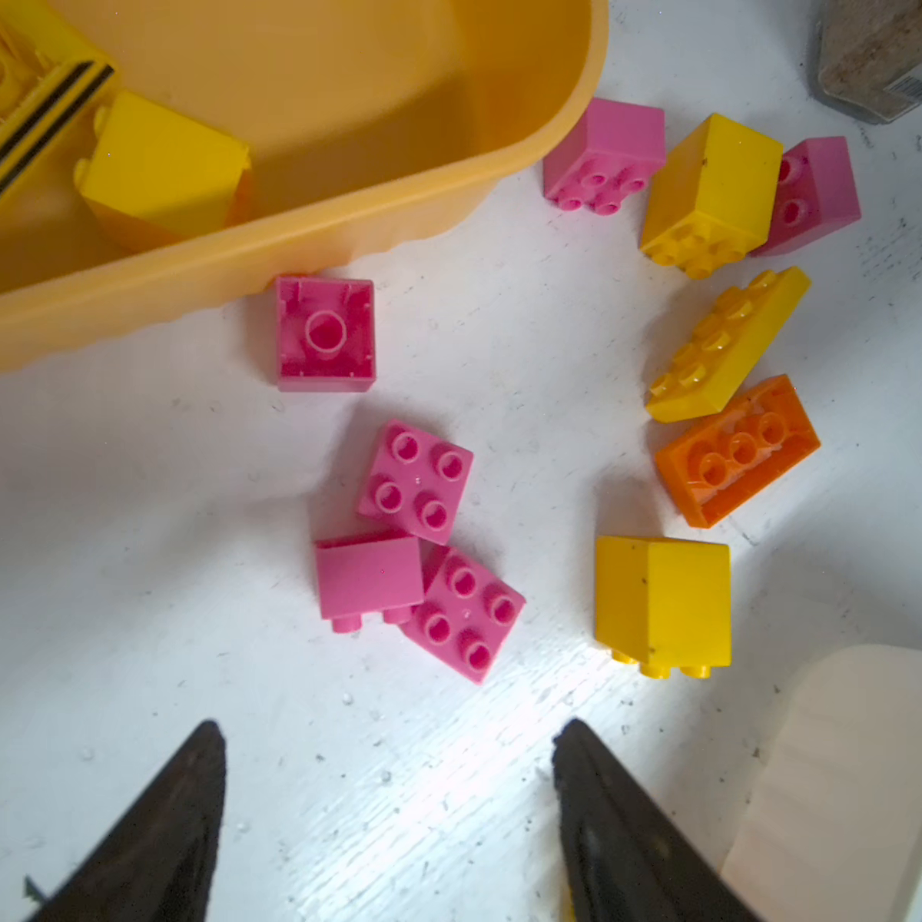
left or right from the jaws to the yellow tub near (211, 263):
left
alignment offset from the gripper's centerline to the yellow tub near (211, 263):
left 4.0 centimetres and up 6.9 centimetres
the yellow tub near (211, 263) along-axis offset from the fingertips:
6.7 centimetres
